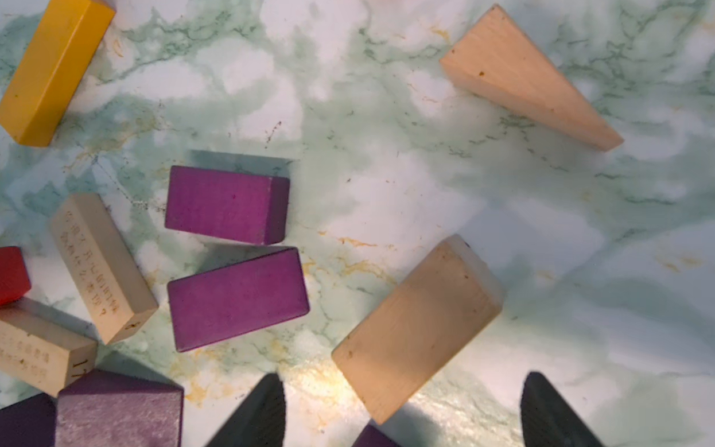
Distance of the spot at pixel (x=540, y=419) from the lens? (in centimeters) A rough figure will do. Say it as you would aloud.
eight centimetres
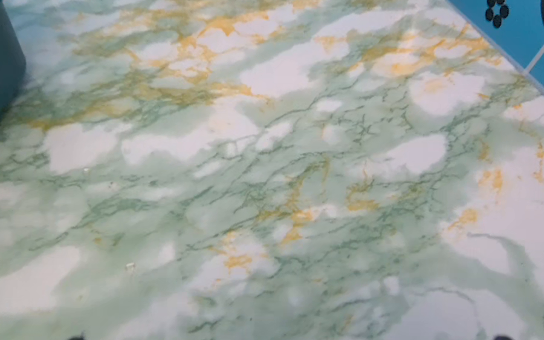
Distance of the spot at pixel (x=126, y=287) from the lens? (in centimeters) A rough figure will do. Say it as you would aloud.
twenty centimetres
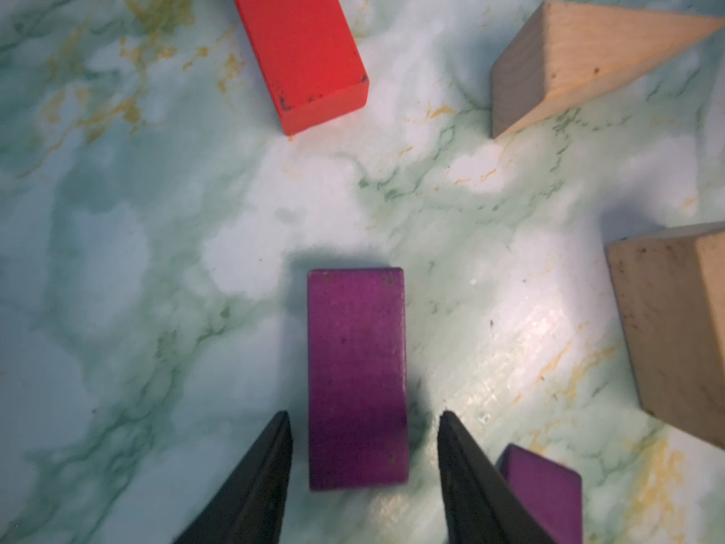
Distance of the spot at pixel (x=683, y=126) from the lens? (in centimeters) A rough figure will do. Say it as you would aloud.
twelve centimetres
